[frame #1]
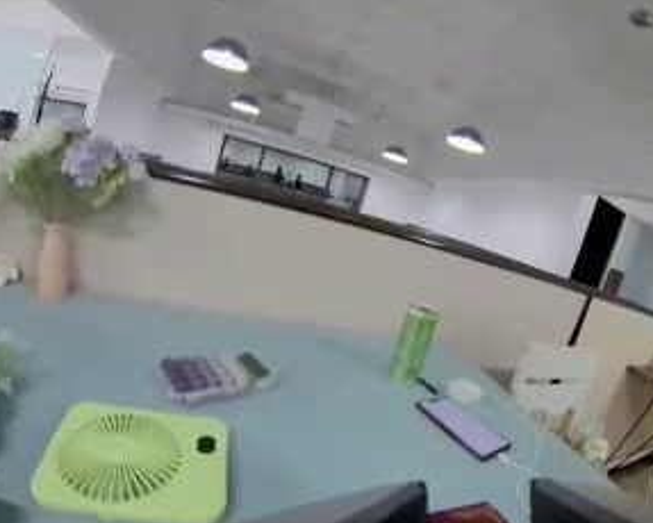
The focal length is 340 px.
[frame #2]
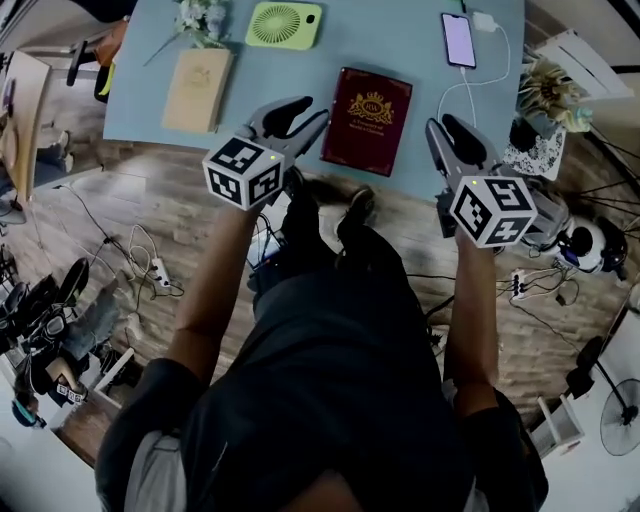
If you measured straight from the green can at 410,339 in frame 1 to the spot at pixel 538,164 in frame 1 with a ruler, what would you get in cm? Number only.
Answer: 488.3
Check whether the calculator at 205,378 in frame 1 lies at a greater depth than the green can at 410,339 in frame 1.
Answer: no
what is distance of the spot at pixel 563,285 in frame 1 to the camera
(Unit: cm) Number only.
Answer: 92.2
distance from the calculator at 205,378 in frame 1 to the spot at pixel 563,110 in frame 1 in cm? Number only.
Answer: 526.5
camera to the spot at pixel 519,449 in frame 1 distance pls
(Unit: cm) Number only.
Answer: 41.4
